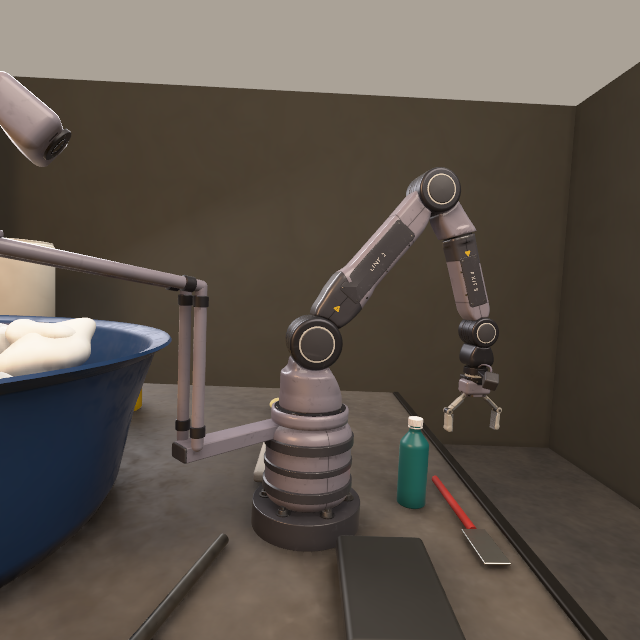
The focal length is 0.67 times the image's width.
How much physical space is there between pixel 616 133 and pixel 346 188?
1.77 meters

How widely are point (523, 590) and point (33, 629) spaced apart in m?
0.67

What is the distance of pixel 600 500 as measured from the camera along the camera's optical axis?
2.55m

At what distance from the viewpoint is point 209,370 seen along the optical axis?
10.892ft

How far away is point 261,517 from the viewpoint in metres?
0.76

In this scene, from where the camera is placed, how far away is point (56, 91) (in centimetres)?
315.7

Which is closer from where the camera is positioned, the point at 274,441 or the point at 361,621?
the point at 361,621

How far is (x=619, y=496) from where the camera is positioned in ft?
8.57

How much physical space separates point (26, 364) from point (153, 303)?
2661 mm

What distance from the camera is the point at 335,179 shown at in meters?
3.24

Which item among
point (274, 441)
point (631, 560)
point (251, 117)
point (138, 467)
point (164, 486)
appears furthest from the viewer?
point (251, 117)

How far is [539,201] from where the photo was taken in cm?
327.9

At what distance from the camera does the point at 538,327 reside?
10.978 ft

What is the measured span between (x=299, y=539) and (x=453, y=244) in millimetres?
588

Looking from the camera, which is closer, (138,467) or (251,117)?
(138,467)

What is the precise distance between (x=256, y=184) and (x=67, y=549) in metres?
2.88

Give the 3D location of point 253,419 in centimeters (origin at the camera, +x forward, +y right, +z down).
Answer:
(144.4, -22.0, 33.0)

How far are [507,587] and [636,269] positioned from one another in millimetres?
2573

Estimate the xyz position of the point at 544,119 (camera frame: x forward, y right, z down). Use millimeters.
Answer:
(3238, 1668, -1490)

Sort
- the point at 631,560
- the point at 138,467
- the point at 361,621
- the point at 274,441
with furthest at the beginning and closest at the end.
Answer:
the point at 631,560, the point at 138,467, the point at 274,441, the point at 361,621

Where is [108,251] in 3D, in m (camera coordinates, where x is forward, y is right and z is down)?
(3.243, -1.574, -0.510)

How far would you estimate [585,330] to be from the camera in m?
3.02
